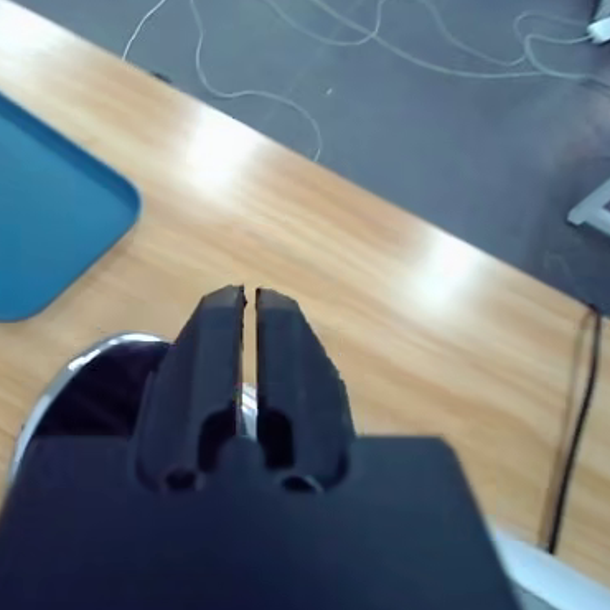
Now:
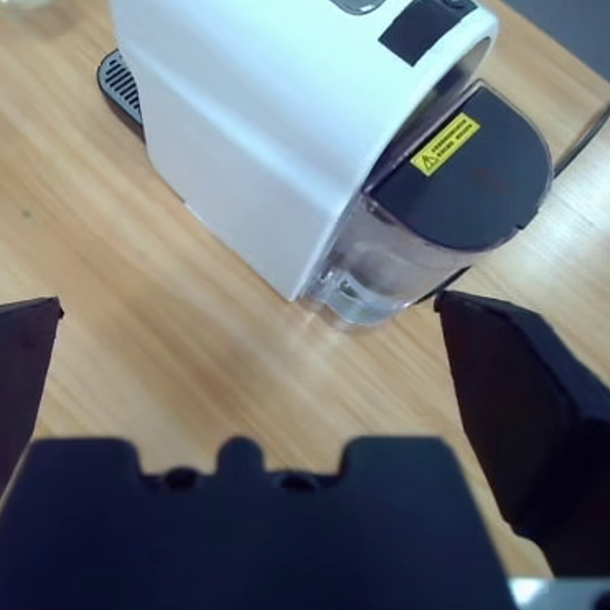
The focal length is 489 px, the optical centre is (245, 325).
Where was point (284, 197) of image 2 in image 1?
out of view
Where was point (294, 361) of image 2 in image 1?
out of view
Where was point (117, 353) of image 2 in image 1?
out of view
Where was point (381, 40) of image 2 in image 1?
out of view
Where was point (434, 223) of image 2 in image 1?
out of view
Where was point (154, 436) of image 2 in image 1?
out of view
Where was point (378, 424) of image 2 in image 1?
out of view
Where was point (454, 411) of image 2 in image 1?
out of view
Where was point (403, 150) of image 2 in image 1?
out of view
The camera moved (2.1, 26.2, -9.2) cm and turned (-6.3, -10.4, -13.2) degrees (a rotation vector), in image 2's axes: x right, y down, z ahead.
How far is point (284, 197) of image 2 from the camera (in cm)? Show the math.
Same point in image 1: out of view, so can't triangulate
Estimated depth ≈ 28.8 cm
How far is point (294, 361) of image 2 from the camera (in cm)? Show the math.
Same point in image 1: out of view, so can't triangulate
Estimated depth ≈ 38.7 cm
